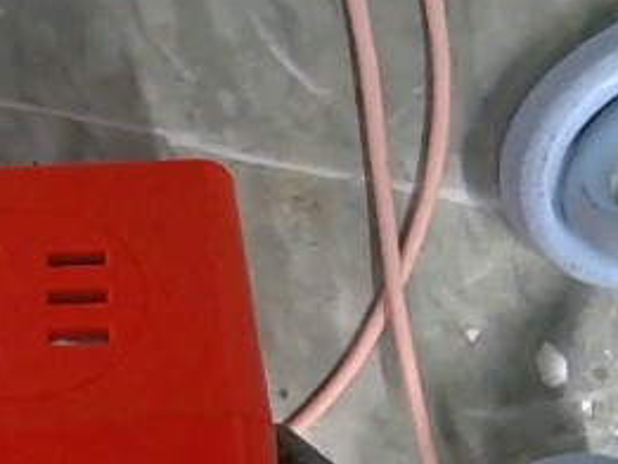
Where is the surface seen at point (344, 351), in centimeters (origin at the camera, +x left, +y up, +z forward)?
(-0.6, -2.2, 19.3)

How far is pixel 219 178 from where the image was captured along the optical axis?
14.2 centimetres

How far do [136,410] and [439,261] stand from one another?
87 mm

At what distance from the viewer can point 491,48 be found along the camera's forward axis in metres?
0.18

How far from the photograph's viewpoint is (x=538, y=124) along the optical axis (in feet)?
0.57

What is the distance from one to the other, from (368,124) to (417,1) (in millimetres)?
21

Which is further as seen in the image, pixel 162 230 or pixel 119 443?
pixel 162 230

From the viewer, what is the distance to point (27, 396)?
115 mm

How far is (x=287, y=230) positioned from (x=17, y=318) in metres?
0.07

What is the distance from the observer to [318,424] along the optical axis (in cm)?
19.6

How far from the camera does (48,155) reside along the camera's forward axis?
0.18 meters

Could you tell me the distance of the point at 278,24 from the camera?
180mm

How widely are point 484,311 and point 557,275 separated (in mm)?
14

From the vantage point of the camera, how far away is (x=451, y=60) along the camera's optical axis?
183mm

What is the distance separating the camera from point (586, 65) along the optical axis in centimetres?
17.5

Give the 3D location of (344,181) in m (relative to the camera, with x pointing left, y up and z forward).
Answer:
(-0.005, 0.009, 0.187)

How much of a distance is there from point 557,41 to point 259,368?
0.290ft

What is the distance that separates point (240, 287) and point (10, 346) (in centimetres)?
3.0

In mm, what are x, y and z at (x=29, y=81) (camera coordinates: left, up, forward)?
(49, 27, 178)
